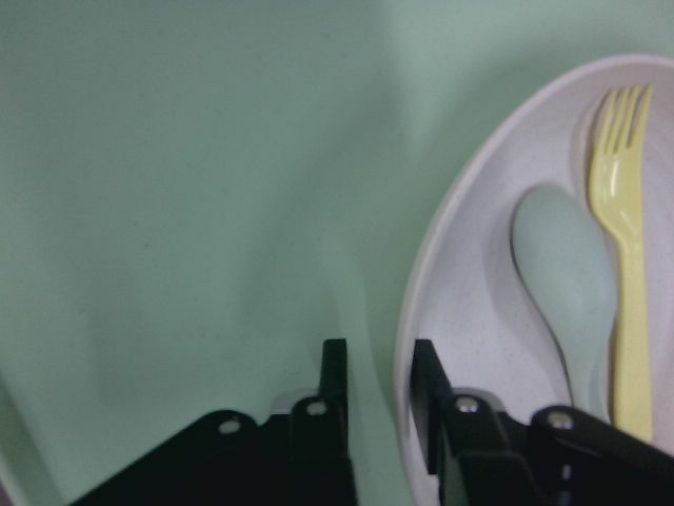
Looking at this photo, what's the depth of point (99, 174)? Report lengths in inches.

about 5.0 inches

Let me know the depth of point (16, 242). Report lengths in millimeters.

about 121 millimeters

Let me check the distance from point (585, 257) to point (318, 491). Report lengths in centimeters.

about 13.8 centimeters

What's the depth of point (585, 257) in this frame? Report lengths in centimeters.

about 18.0 centimeters

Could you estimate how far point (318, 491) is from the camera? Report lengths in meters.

about 0.084 meters

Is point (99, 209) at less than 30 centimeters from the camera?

yes

